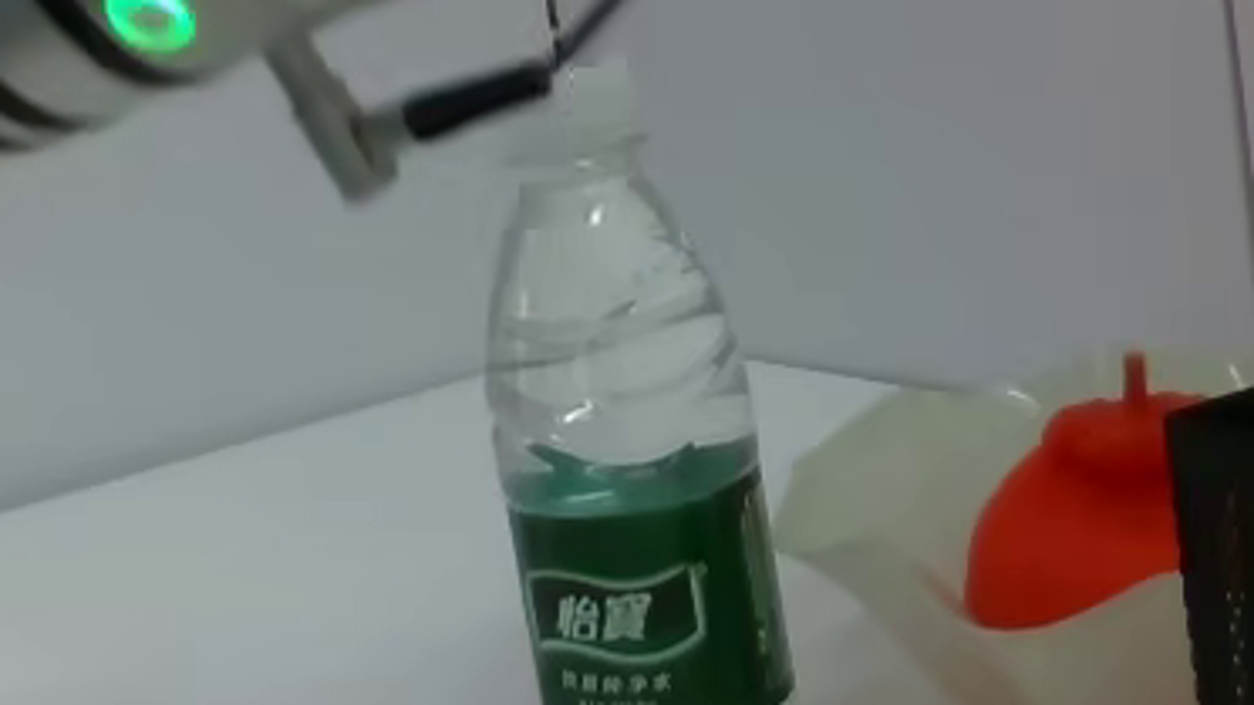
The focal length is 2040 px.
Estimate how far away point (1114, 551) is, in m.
0.468
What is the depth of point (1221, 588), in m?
0.340
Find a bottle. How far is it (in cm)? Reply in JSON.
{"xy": [645, 538], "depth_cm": 44.2}
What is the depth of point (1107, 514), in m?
0.476
